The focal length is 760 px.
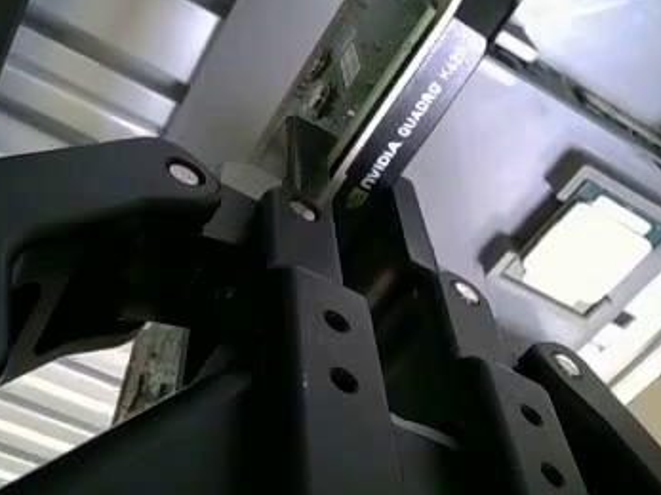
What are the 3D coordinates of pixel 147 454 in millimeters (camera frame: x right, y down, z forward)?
(-17, 19, 70)

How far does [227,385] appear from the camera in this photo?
83mm

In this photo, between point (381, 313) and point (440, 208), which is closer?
point (381, 313)

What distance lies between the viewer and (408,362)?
0.116m

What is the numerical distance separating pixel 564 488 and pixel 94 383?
1.089 ft

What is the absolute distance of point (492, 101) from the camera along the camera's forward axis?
0.935ft

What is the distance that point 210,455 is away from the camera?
0.242 feet

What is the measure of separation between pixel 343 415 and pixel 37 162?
4.9 cm

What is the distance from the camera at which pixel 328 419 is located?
74 millimetres

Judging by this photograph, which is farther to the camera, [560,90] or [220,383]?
[560,90]

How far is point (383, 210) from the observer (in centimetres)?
13.8

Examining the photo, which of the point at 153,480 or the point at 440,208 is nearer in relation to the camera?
the point at 153,480

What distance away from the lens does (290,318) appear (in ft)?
0.285

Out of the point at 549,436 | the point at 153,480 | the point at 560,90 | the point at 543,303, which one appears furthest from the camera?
the point at 543,303

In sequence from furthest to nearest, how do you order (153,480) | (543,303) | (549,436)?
(543,303)
(549,436)
(153,480)

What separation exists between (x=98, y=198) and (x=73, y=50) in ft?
0.681

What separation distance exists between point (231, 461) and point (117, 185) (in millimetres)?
40

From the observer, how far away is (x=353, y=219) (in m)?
0.139

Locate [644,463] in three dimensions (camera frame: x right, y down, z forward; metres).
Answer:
(0.041, 0.028, 0.099)

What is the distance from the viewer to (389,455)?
0.075 meters

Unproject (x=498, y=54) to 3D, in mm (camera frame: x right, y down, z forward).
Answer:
(57, -66, 253)

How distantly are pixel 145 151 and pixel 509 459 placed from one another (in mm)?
62

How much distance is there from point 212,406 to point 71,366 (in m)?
0.317
